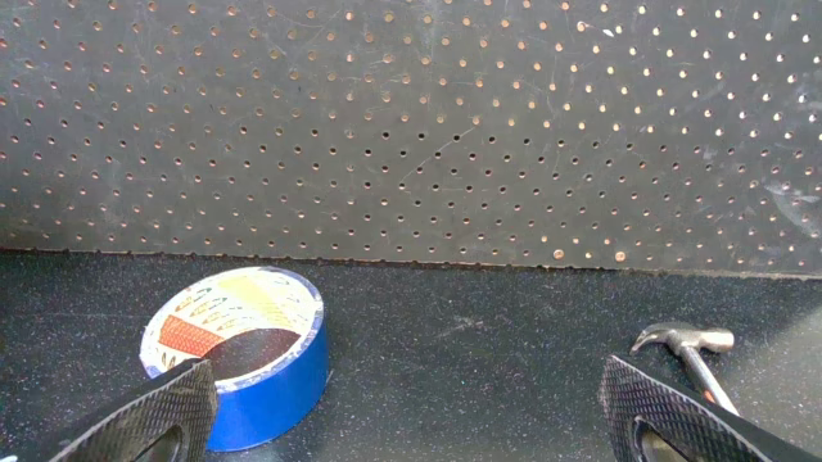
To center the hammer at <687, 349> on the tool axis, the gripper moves 17 cm to the right and 12 cm down.
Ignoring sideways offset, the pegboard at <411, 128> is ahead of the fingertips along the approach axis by 23 cm.
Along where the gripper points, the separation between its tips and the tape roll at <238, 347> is 13 cm.
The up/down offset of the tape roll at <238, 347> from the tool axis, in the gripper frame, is 12 cm down.
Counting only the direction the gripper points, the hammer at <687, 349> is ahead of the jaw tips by 13 cm.
